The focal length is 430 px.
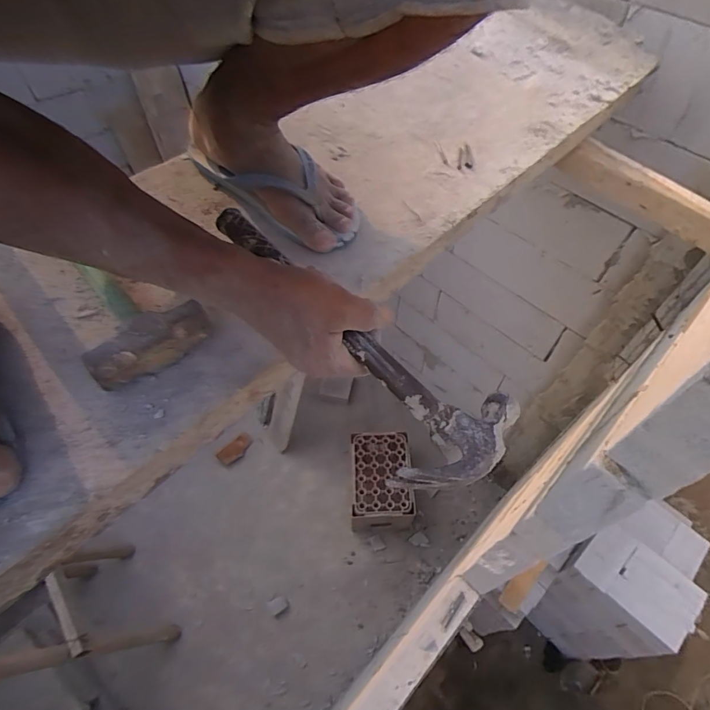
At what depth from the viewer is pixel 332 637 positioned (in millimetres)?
1988

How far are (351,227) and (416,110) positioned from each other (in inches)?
11.39

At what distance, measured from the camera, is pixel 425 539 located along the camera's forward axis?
2264 millimetres

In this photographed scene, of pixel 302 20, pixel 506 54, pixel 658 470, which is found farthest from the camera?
pixel 506 54

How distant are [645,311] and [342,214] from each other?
1073 mm

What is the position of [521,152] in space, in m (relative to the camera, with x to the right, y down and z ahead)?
(0.242, -0.290, 0.620)

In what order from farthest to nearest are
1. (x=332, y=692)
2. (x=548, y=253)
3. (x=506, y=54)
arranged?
(x=332, y=692)
(x=548, y=253)
(x=506, y=54)

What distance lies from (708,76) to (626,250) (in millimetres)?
412

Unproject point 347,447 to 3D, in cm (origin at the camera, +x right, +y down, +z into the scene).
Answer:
(-3.3, 56.2, 260.3)

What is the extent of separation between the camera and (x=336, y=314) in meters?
0.299

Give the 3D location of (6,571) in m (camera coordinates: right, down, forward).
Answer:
(-0.240, 0.151, 0.313)

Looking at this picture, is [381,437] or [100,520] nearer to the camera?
[100,520]

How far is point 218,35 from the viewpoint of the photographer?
33.2cm

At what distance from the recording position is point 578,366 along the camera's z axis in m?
1.462

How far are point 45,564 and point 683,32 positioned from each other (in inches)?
50.14

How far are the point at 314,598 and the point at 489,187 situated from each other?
2.117 metres

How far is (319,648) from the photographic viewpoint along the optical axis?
1.967 meters

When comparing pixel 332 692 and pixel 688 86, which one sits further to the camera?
pixel 332 692

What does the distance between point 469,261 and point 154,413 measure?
55.60 inches

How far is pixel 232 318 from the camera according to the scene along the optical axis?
42.6 centimetres

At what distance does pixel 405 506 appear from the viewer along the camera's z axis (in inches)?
84.34

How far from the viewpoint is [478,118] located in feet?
2.181
